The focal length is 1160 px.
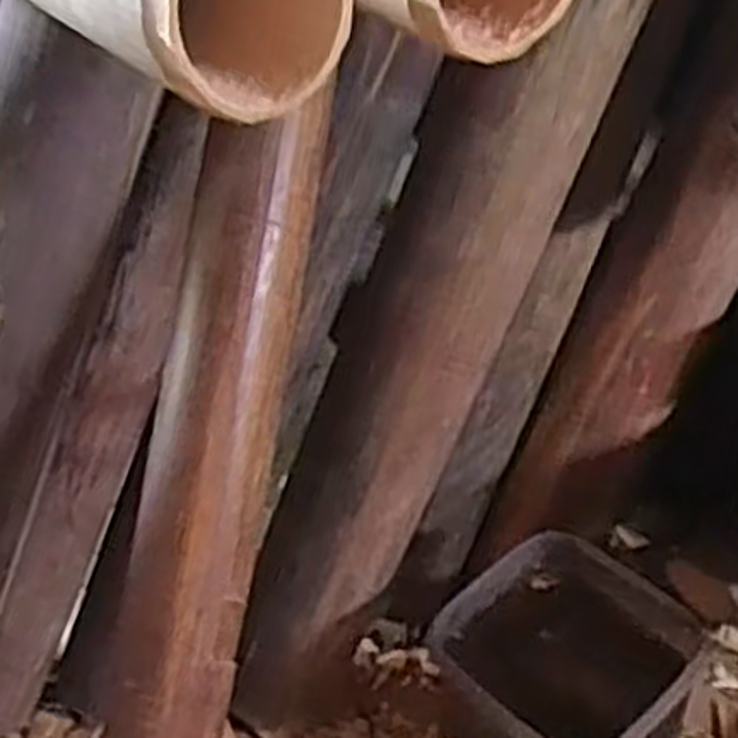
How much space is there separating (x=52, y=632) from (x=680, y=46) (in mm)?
467

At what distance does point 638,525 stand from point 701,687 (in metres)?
0.119

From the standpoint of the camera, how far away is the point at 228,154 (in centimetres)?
44.5

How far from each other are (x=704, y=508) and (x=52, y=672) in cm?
42.4

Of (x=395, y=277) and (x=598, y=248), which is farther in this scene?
(x=598, y=248)

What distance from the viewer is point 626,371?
65.4cm

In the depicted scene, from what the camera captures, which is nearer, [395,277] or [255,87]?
[255,87]

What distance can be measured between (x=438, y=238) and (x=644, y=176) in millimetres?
160

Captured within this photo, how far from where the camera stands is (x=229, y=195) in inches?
17.50

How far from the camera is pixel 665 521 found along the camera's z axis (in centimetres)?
79.3

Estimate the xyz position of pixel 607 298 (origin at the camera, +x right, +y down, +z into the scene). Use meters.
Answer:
(0.134, -0.040, 0.657)

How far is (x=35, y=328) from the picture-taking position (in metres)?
0.483

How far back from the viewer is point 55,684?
69.0 cm

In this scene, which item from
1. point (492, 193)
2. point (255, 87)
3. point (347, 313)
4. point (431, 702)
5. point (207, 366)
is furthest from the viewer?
point (431, 702)

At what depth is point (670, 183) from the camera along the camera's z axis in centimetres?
63.1

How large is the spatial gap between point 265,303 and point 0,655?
300mm

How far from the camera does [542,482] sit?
0.703m

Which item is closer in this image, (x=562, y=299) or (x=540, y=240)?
(x=540, y=240)

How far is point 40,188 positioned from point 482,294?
0.214m

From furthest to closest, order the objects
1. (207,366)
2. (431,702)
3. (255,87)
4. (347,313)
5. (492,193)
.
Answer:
(431,702) > (347,313) > (492,193) > (207,366) > (255,87)

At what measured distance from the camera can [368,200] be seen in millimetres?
545

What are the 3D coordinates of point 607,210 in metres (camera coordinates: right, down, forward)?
(0.130, -0.086, 0.632)

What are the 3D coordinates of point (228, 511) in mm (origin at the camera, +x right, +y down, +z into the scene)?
(-53, 54, 442)
